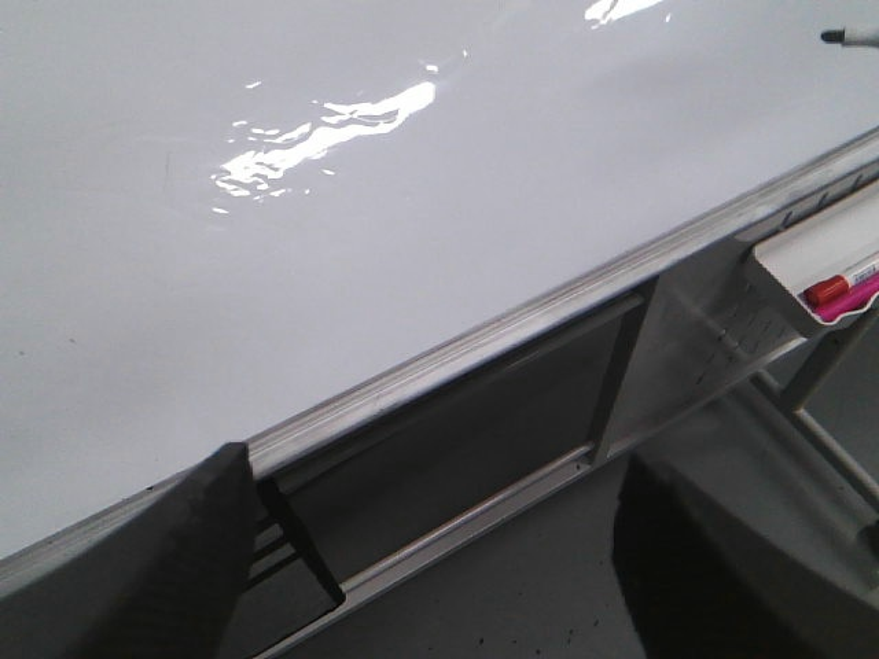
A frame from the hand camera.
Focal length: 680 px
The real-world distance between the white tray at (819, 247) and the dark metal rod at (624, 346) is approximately 18.0 cm.
